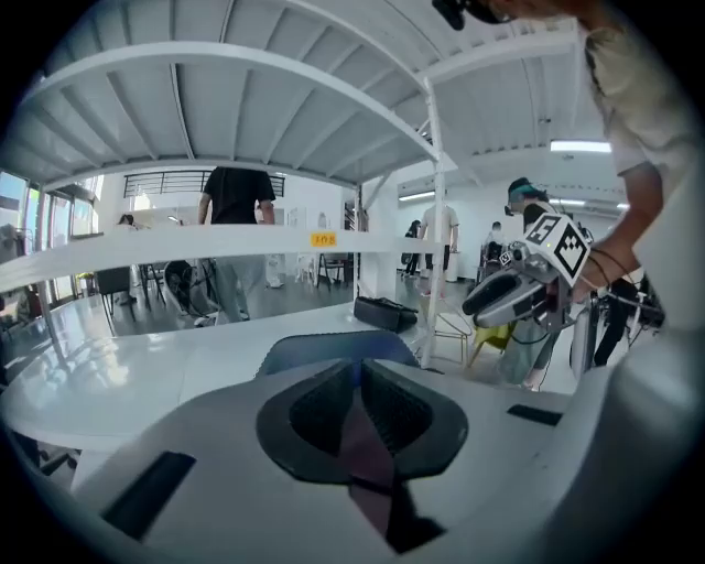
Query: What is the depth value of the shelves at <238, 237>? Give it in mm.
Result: about 228 millimetres
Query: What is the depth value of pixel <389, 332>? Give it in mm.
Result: about 357 millimetres
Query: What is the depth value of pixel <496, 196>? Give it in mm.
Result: about 3046 millimetres
